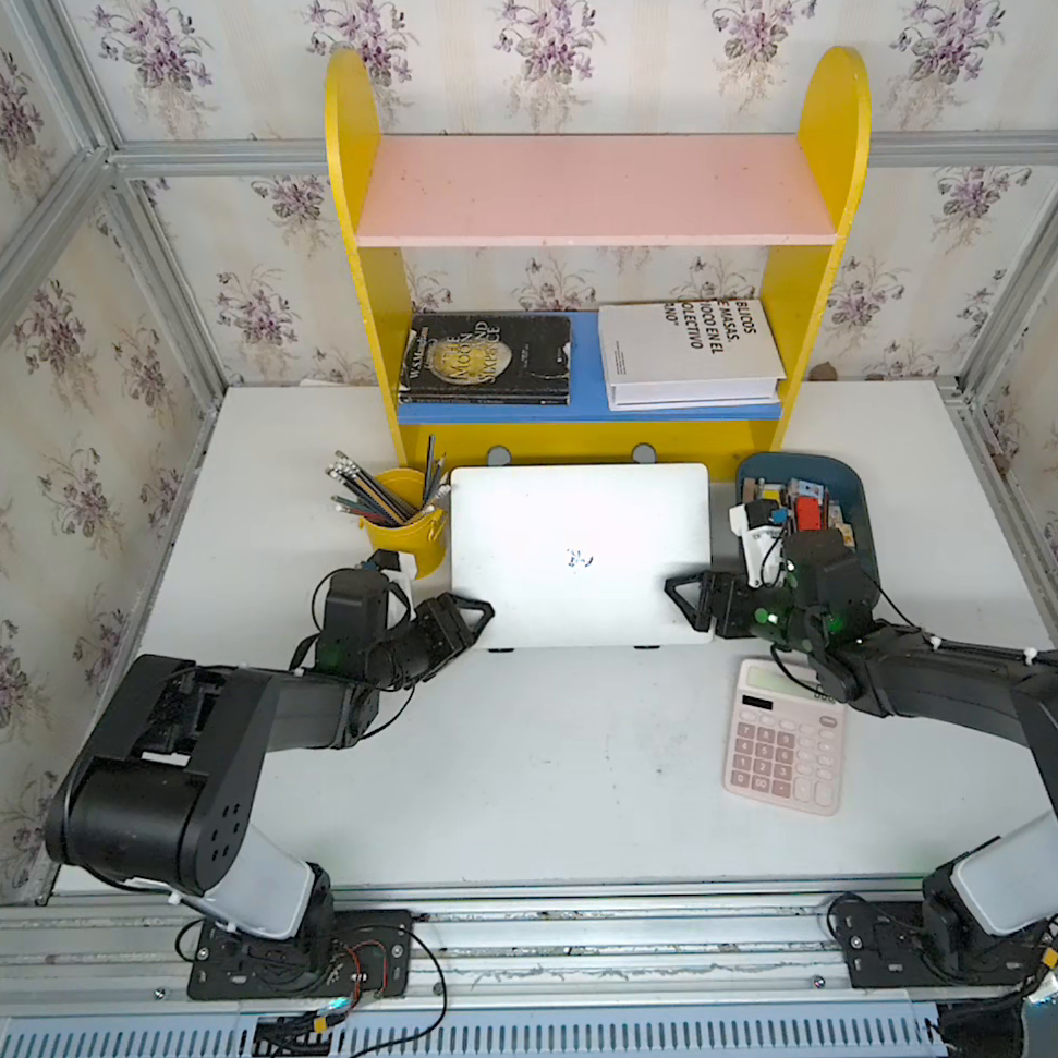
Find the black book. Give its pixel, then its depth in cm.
(525, 360), 103.6 cm
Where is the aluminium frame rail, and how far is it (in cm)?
(59, 975), 73.7 cm
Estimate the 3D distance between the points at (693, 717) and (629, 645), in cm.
10.9
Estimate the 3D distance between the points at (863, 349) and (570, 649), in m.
0.676
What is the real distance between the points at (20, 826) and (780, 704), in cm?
81.0
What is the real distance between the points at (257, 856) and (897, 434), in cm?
99.0
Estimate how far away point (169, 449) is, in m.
1.138
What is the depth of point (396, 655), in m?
0.801
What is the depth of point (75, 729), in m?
0.918
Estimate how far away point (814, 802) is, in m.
0.828
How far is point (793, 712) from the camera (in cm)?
87.7
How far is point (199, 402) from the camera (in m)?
1.236
